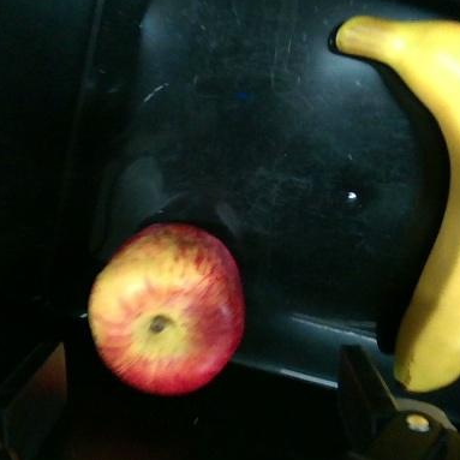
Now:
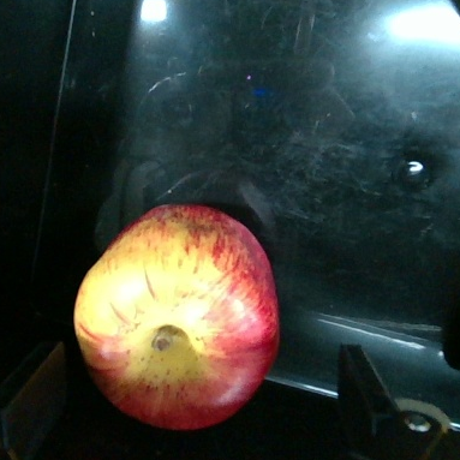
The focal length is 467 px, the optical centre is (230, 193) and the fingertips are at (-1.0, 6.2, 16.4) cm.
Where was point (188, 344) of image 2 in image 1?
[176, 329]
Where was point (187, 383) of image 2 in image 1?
[175, 358]
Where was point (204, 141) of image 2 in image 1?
[189, 170]
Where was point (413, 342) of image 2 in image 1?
[351, 332]
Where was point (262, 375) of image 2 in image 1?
[230, 352]
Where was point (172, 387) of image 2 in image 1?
[163, 361]
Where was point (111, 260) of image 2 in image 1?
[119, 266]
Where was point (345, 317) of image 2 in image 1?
[298, 312]
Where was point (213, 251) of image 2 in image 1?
[195, 261]
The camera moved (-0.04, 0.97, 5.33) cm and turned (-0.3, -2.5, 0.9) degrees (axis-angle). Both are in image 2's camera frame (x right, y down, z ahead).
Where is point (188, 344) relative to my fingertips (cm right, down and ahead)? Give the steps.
In image 1: (176, 329)
Lens distortion: small
With the camera's turn undone = (176, 329) rotated by (0.3, 2.5, -0.9) degrees = (199, 326)
Shift in y = 326 - 344 = -18 px
Pixels from centre = 326 - 193 = 133 px
Depth = (focal length * move down - pixels from centre * move ahead) / shift = (467 * 0.97 - 133 * 5.33) / (-18) = (452.99 - 708.89) / (-18) = -255.9 / (-18) = 14.2 cm
Right of the camera = (x - centre x) * depth / focal length = (188 - 230) * 14.2 / 467 = -1.3 cm
Down from the camera = (y - centre y) * depth / focal length = (344 - 193) * 14.2 / 467 = 4.6 cm
Offset = (right, down, depth) - fingertips = (-1.3, 4.6, 14.2) - (-1.0, 6.2, 16.4) = (-0.3, -1.6, -2.2) cm
Would the fingertips close on that exact spot? no
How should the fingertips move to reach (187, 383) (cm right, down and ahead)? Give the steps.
In image 1: (175, 358)
Lens distortion: small
With the camera's turn undone = (175, 358) rotated by (0.3, 2.5, -0.9) degrees = (198, 355)
Shift in y = 355 - 383 = -28 px
Pixels from centre = 355 - 193 = 162 px
Depth = (focal length * move down - pixels from centre * move ahead) / shift = (467 * 0.97 - 162 * 5.33) / (-28) = (452.99 - 863.46) / (-28) = -410.47 / (-28) = 14.7 cm
Right of the camera = (x - centre x) * depth / focal length = (187 - 230) * 14.7 / 467 = -1.4 cm
Down from the camera = (y - centre y) * depth / focal length = (383 - 193) * 14.7 / 467 = 6.0 cm
Offset = (right, down, depth) - fingertips = (-1.4, 6.0, 14.7) - (-1.0, 6.2, 16.4) = (-0.4, -0.2, -1.7) cm
Would the fingertips close on that exact spot? yes
